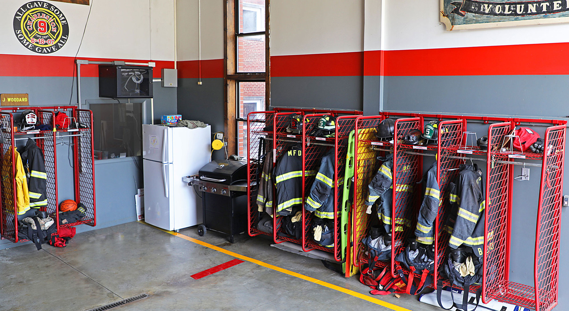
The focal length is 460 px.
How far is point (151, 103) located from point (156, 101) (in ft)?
0.32

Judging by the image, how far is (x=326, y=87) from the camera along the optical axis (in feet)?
17.4

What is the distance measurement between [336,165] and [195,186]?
2.44m

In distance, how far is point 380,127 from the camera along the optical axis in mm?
4125

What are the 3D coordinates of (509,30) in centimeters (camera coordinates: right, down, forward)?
(191, -106, 392)

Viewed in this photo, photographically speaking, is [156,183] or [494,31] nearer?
[494,31]

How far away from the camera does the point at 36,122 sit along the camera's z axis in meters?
5.41

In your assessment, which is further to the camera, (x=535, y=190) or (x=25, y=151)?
(x=25, y=151)

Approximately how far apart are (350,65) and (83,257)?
146 inches

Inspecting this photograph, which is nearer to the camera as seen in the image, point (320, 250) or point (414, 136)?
point (414, 136)

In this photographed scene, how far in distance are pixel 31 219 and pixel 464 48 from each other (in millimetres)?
4961

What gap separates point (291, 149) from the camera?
191 inches

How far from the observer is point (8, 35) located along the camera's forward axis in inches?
211

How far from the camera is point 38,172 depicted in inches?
203

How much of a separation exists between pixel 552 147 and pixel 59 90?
548 centimetres

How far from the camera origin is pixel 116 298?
13.8 ft

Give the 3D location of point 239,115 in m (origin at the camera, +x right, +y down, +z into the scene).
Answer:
(-0.64, -0.56, 6.50)

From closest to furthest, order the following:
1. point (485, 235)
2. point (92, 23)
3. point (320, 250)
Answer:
point (485, 235)
point (320, 250)
point (92, 23)

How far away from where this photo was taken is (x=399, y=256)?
166 inches

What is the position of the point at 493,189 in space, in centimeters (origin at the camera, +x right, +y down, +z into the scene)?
(181, 29, 399)

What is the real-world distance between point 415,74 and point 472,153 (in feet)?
3.94

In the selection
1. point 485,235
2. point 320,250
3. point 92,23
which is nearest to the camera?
point 485,235

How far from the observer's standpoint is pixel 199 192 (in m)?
6.32
